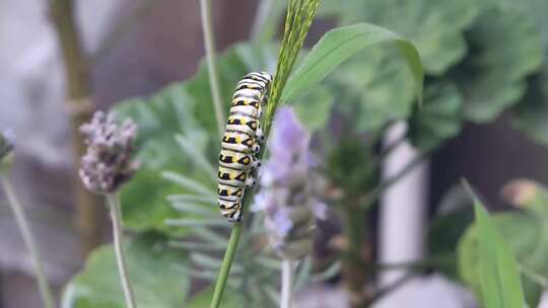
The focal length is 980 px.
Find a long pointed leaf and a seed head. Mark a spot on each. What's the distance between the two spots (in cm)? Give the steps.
Long pointed leaf: at (345, 51), depth ≈ 24.4 cm
Seed head: at (108, 153), depth ≈ 28.8 cm
Gap in the image plane ≈ 7.1 cm
Depth gap = 28.8 - 24.4 = 4.4 cm
Straight-line distance = sqrt(gap in the image plane^2 + depth gap^2) = sqrt(7.1^2 + 4.4^2) = 8.4 cm
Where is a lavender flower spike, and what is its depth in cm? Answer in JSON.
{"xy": [288, 188], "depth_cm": 29.1}
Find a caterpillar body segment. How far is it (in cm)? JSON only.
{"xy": [242, 143], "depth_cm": 25.4}
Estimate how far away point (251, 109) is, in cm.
25.6
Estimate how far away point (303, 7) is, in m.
0.232
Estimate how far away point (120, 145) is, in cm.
28.9
